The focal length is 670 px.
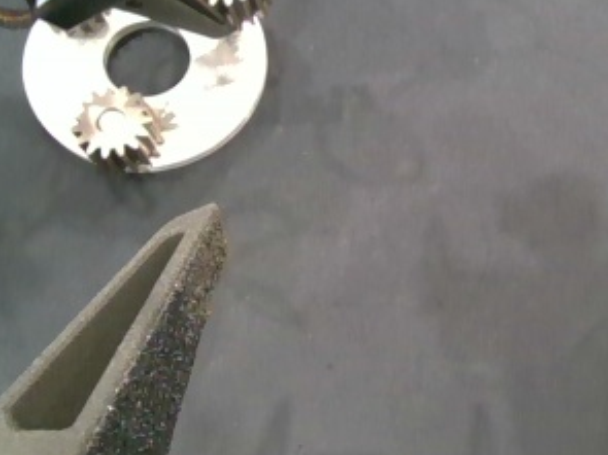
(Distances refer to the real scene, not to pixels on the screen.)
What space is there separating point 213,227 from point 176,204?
0.925 feet

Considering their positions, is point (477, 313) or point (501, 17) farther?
point (501, 17)

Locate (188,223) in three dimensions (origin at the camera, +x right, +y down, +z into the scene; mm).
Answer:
(-19, -1, 121)

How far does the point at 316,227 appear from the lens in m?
0.390

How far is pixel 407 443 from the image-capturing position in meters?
0.351

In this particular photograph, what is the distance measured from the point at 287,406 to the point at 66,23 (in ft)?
0.718

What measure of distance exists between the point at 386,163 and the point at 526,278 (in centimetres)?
10.7

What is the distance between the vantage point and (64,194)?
0.407m

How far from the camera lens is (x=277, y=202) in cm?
39.7

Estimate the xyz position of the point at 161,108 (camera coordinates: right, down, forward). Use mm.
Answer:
(-79, -69, 411)

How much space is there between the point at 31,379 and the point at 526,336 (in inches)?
12.54

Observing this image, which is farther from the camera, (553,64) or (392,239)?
(553,64)

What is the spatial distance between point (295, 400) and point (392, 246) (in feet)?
0.333

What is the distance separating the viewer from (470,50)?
41.7cm

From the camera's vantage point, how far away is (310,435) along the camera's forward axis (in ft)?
1.171

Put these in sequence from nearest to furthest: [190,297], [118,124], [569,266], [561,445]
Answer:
[190,297], [561,445], [569,266], [118,124]

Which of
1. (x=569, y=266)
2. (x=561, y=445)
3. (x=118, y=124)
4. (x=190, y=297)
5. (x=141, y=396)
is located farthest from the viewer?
(x=118, y=124)

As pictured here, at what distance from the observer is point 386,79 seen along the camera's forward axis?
41.5 centimetres

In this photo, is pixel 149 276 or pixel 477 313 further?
pixel 477 313

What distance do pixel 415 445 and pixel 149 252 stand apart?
276mm

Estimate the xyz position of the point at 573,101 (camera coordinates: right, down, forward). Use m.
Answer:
(0.169, -0.080, 0.402)

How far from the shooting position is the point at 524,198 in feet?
1.266

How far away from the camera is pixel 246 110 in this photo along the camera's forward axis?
406 mm
